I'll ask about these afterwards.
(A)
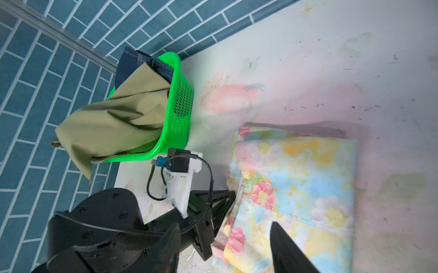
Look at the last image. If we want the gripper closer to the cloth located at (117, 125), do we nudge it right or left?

Left.

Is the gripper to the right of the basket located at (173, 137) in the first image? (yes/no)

Yes.

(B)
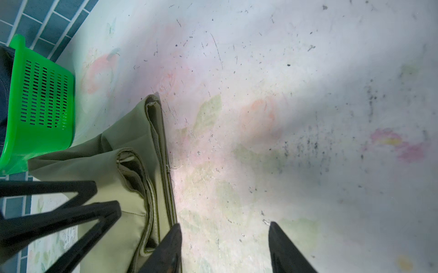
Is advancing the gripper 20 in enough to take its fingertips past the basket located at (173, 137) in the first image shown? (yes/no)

Yes.

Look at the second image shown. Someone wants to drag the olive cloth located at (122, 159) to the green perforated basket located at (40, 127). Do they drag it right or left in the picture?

Left.

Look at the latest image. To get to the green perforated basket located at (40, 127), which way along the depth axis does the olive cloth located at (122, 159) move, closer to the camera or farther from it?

Farther.

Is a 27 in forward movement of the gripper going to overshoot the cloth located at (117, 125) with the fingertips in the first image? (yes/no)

Yes.

